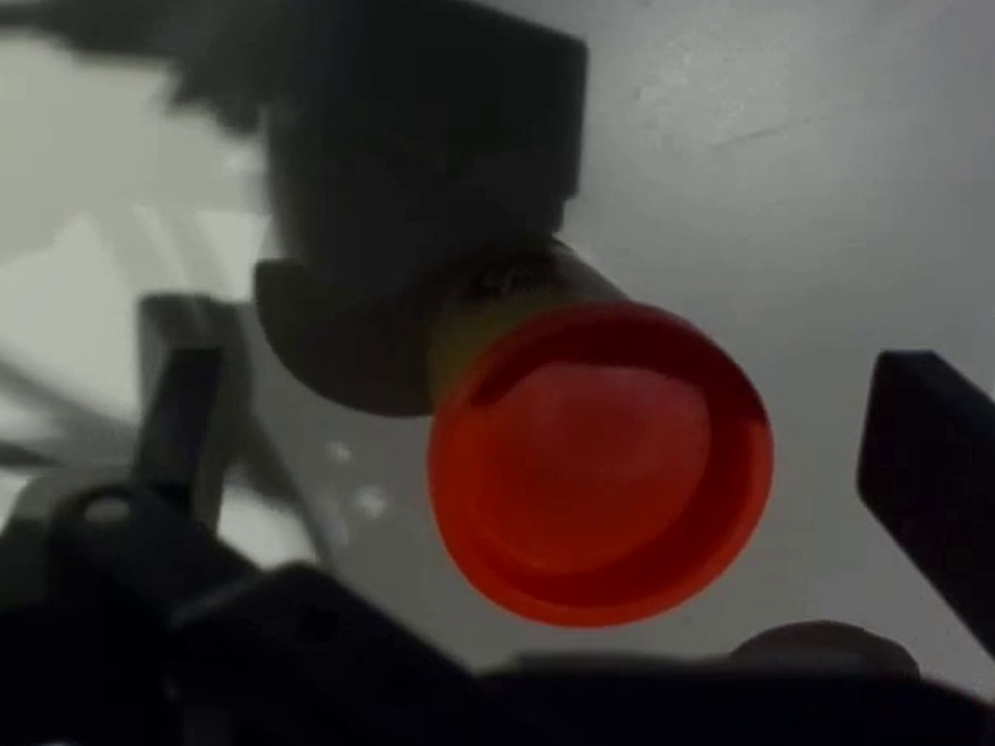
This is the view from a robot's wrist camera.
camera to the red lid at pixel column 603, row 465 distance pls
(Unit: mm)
The camera is separated from the red lid at pixel column 603, row 465 by 180mm.

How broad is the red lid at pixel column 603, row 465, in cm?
The width across the red lid at pixel column 603, row 465 works out to 5.1cm.

